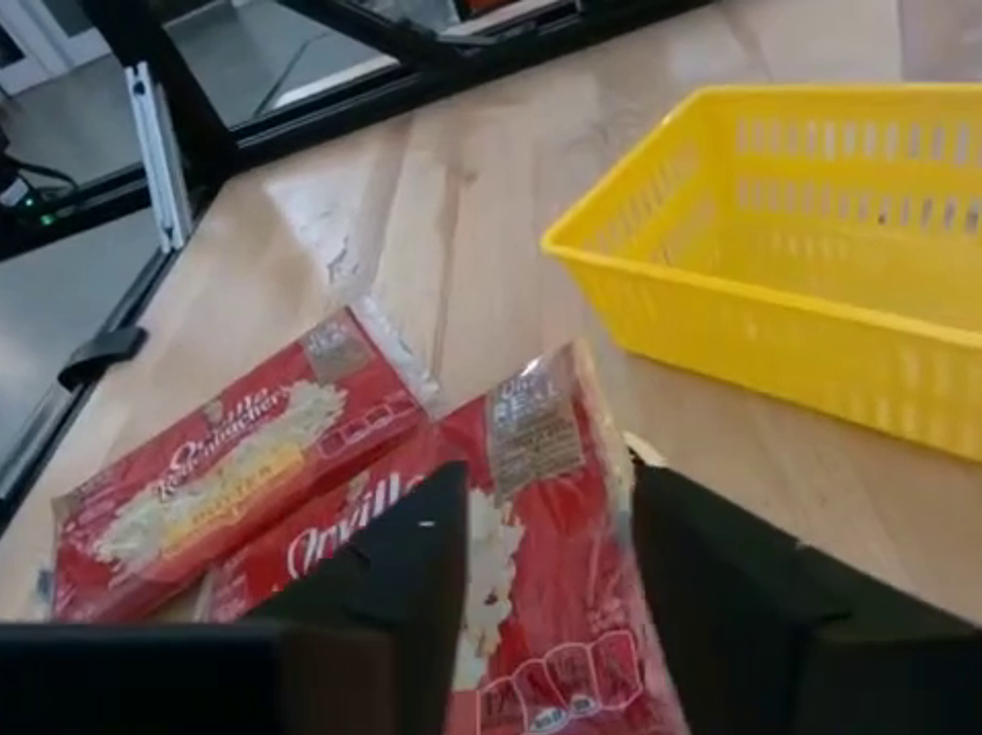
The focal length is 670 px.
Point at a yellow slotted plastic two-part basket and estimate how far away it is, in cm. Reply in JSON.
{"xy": [847, 245], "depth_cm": 25.3}
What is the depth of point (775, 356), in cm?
19.5
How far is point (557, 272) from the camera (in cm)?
31.2
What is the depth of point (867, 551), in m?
0.174
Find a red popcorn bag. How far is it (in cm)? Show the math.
Location: (309, 417)
Endpoints: (53, 591), (406, 353)
Apparent size = √((406 - 53)² + (591 - 353)²) = 426 px
Physical size ≈ 16.7 cm
Distance from the camera = focal length × physical size / apparent size = 670 × 16.7 / 426 = 26.3 cm
